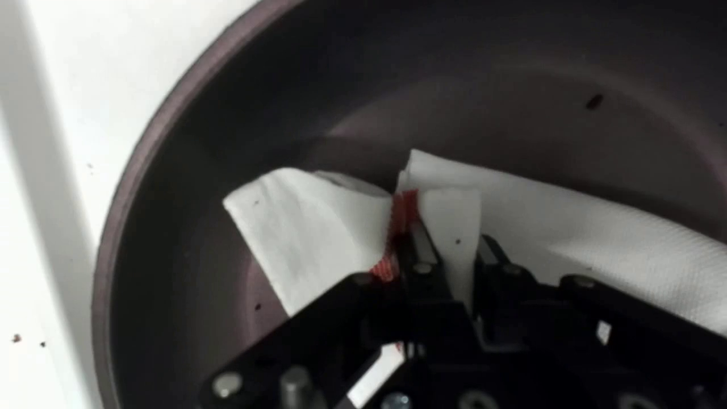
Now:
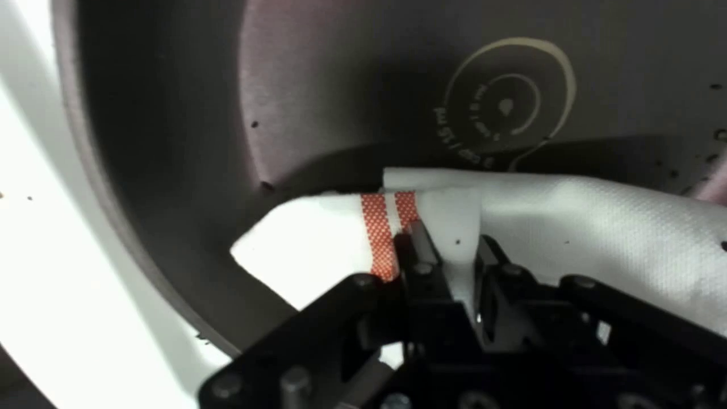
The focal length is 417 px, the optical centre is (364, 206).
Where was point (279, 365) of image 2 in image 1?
on the gripper
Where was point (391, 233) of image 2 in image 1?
moved
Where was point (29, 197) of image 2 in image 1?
[42, 344]
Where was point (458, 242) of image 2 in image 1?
moved
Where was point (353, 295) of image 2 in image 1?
on the gripper
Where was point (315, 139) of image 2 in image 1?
hidden
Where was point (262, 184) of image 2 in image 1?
hidden
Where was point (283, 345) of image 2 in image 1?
on the gripper
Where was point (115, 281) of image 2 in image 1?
out of view
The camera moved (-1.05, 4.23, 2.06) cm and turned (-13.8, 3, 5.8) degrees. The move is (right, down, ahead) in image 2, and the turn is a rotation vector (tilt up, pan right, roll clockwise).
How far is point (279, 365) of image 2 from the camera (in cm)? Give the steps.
Match in image 1: it moves with the camera, so can't triangulate
Depth ≈ 8.7 cm
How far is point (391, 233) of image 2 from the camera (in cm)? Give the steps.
Match in image 1: it moved, so can't triangulate
Depth ≈ 16.5 cm
